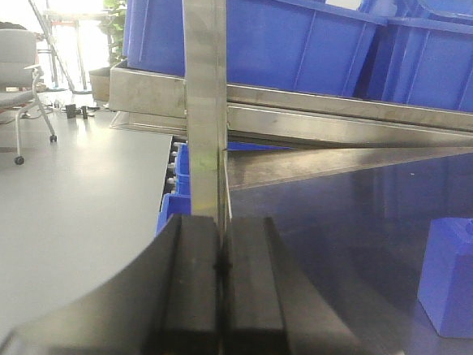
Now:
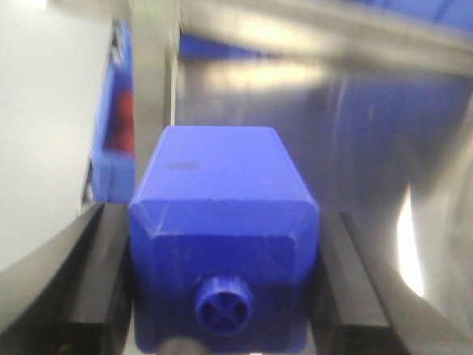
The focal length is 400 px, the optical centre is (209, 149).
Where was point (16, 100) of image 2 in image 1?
[80, 253]
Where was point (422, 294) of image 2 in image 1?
out of view
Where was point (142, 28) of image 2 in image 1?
[197, 134]
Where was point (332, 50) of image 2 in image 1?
[364, 140]
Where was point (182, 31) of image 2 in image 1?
[230, 133]
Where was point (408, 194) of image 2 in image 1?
hidden
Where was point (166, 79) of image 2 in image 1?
[220, 172]
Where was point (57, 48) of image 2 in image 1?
[117, 205]
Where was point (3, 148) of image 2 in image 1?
[66, 298]
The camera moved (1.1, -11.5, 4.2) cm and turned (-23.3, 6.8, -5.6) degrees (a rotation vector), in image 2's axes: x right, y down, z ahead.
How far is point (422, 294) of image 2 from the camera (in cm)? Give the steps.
Match in image 1: out of view, so can't triangulate
Estimated depth ~ 32.3 cm
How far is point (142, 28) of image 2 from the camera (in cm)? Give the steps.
Match in image 1: (197, 134)
Lens distortion: small
Without the rotation = (197, 134) rotated by (23.3, -6.8, 5.6) degrees = (155, -46)
Disparity in y = -46 - 28 = -74 px
Pixels from centre = -46 - 149 = -195 px
Depth = (focal length * move down - pixels from centre * move ahead) / disparity = (400 * (-11.5) - (-195) * 4.2) / (-74) = (-4600 - (-819)) / (-74) = -3781 / (-74) = 51.1 cm
